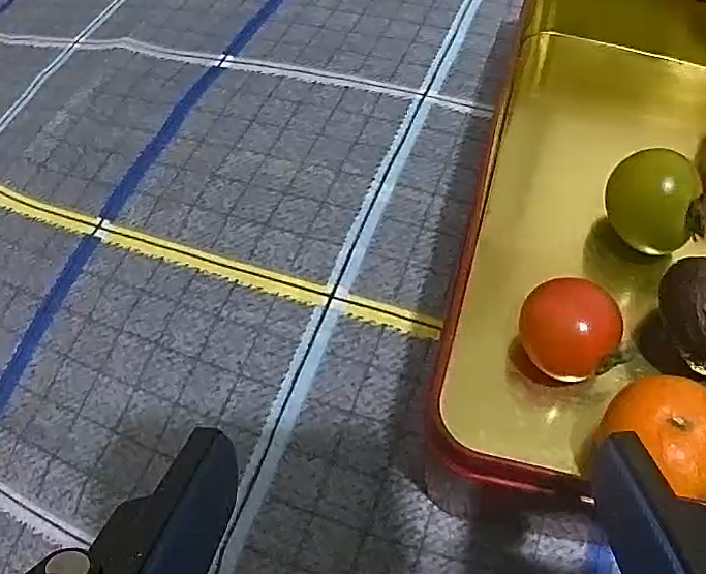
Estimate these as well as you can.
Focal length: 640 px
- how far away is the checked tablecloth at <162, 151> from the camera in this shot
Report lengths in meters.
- 0.264 m
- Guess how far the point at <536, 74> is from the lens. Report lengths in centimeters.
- 27.0 cm
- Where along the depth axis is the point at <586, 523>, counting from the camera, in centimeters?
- 16.7 cm
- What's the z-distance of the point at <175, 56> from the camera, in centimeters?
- 30.3 cm
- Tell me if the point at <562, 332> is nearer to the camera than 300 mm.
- yes
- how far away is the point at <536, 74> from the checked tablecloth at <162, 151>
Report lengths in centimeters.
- 17.1 cm
